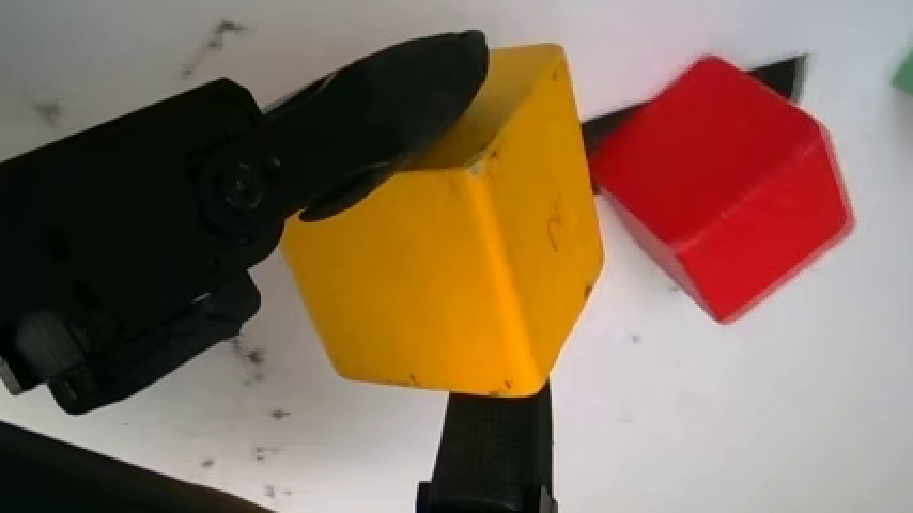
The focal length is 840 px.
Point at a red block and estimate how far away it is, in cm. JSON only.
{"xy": [721, 178], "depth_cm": 22.0}
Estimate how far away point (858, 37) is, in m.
0.259
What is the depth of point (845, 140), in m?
0.292
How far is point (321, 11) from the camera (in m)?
0.191
